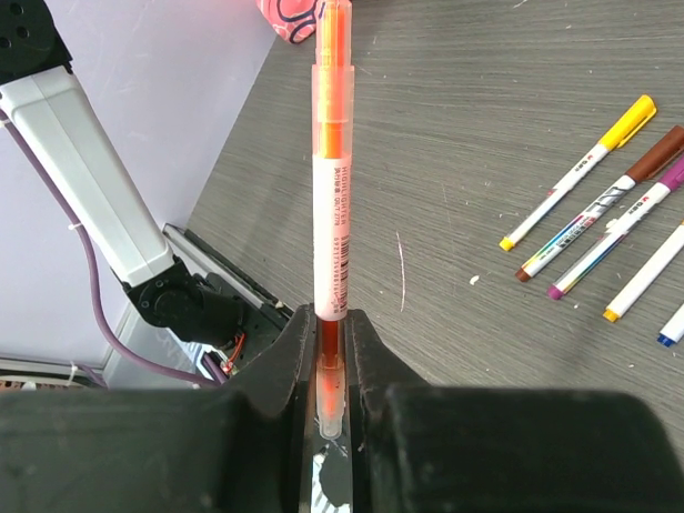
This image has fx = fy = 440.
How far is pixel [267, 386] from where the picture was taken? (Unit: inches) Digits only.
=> 3.1
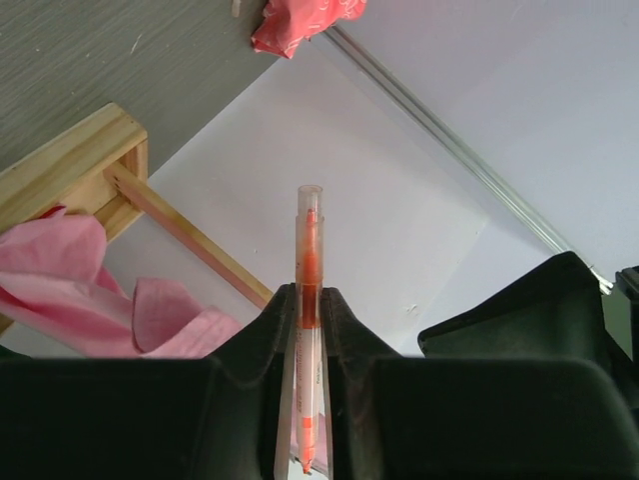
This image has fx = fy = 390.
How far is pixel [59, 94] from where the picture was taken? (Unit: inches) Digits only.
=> 14.5
